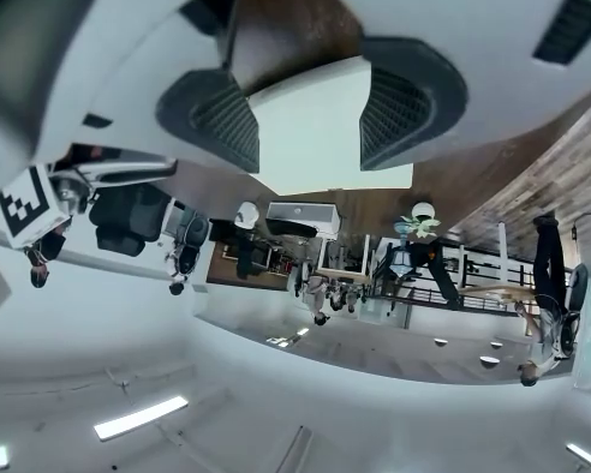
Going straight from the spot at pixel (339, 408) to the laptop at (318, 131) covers 3.28 m.
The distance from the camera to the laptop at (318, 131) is 0.32 m.
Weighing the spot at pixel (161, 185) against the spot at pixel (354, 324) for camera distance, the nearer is the spot at pixel (161, 185).
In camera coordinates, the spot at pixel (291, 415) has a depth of 2.12 m.
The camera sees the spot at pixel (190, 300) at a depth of 3.22 m.
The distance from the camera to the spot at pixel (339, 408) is 1.95 m.
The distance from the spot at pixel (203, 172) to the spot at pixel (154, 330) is 3.41 m.
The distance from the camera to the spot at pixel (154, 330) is 2.48 m.
